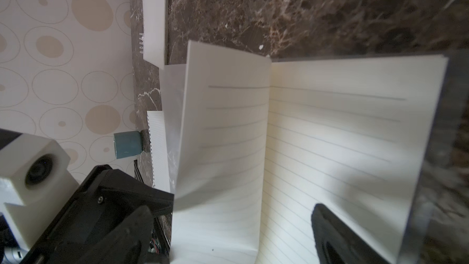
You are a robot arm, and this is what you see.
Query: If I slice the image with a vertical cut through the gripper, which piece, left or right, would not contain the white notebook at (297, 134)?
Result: left
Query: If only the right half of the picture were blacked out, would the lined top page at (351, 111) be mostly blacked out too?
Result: yes
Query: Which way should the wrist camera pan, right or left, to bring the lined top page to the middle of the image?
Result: right
